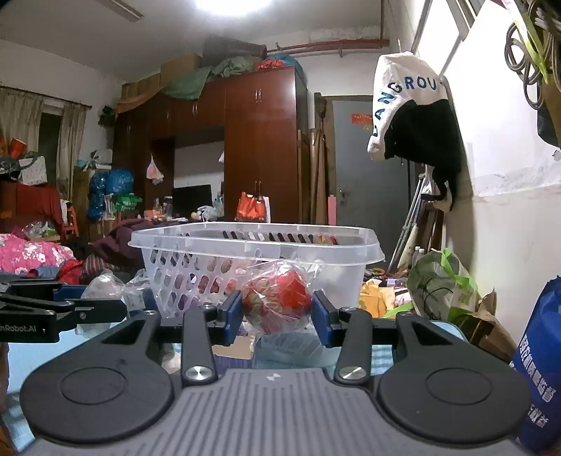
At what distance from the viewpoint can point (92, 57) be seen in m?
2.45

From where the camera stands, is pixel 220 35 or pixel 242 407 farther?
pixel 220 35

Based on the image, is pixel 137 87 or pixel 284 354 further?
pixel 137 87

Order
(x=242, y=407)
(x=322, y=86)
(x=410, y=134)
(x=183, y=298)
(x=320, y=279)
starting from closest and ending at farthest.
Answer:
(x=242, y=407)
(x=320, y=279)
(x=183, y=298)
(x=410, y=134)
(x=322, y=86)

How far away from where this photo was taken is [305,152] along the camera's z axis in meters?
2.56

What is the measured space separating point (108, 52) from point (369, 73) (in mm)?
3600

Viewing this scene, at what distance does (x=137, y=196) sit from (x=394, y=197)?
10.123 feet

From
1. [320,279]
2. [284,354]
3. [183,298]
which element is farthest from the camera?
[183,298]

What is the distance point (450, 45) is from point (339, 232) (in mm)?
1276

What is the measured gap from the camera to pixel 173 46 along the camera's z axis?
269.9 centimetres

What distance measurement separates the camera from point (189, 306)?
0.899 ft

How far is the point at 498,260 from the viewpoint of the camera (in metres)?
0.68

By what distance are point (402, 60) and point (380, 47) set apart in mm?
1976

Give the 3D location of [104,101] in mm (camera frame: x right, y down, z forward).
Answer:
(-2758, -2098, 3085)

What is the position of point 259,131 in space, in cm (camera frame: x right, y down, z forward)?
(-18.4, -102.9, 247.8)

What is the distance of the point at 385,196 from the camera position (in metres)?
2.51

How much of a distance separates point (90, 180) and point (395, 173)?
3.79 m

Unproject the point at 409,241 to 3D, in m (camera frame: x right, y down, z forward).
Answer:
(0.896, 0.050, 1.617)

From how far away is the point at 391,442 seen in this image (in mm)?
34

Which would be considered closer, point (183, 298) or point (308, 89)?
point (183, 298)

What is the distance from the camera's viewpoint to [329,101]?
2714 mm

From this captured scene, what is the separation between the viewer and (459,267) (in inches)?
23.58

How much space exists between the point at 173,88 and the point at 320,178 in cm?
213.6
